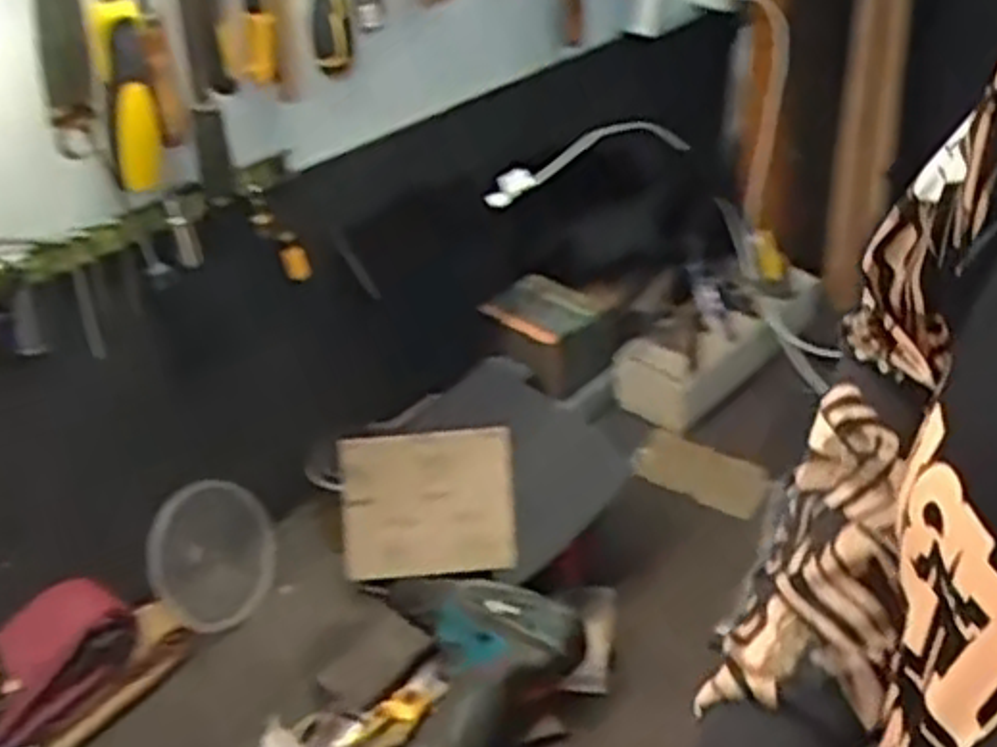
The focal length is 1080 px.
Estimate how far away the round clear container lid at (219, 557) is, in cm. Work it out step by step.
Edges: (211, 478), (211, 635)
Physical span ≈ 12.8 cm
Span in the image = 635 - 478 = 157 px
Depth = focal length * physical span / span in the image = 1080 * 12.8 / 157 = 88.1 cm
